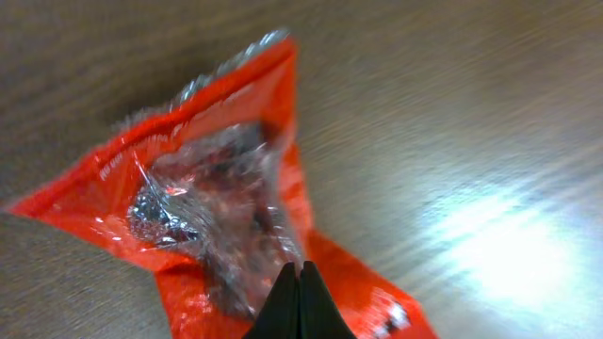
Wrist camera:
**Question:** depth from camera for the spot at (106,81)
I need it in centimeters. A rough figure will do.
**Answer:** Depth: 14 cm.

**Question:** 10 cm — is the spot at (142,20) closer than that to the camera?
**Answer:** Nope.

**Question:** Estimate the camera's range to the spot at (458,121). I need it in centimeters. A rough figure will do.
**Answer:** Approximately 17 cm.

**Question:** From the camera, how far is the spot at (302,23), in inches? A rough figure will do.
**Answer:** The camera is 6 in from the spot at (302,23).

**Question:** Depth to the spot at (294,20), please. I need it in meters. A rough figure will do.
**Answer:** Maybe 0.15 m.

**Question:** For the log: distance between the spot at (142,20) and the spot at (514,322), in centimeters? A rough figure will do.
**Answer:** Estimated: 26 cm.

